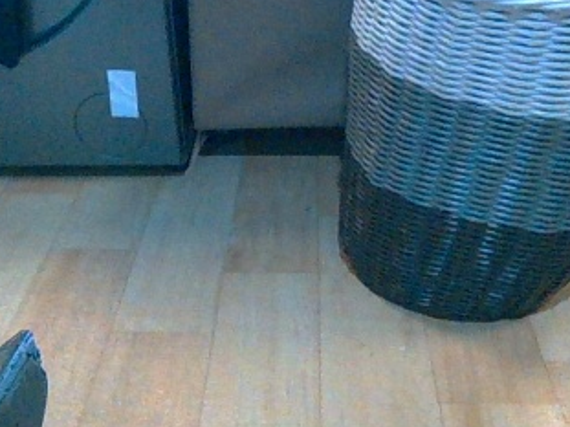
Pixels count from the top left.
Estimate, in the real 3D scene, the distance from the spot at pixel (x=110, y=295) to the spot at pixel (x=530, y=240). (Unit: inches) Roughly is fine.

20

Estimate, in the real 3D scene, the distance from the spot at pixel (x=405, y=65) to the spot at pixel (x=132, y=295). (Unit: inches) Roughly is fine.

18

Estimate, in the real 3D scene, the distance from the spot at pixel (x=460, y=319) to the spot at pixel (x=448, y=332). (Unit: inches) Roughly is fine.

1

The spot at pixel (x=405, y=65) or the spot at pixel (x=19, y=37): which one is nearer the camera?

spot at pixel (x=405, y=65)

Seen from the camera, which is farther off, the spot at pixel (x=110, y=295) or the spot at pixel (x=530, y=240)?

spot at pixel (x=110, y=295)

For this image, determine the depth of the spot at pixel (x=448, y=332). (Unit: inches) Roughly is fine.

35

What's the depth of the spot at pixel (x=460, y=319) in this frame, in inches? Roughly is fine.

35

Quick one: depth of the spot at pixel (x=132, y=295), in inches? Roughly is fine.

37

